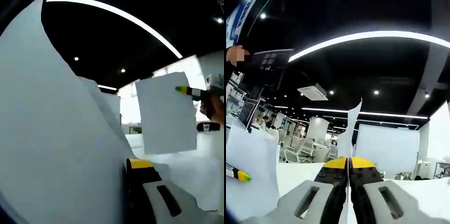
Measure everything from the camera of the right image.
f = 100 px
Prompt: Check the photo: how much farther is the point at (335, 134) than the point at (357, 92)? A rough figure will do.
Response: 1.2 m

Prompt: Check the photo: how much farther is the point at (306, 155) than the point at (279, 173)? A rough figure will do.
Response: 3.0 m

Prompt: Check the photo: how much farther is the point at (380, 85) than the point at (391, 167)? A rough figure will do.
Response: 1.7 m

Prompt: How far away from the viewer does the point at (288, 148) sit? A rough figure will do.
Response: 2.7 m

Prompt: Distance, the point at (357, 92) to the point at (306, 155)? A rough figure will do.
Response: 3.1 m

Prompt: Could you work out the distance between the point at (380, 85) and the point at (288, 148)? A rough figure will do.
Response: 3.5 m

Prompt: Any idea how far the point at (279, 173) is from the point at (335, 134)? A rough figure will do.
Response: 4.2 m

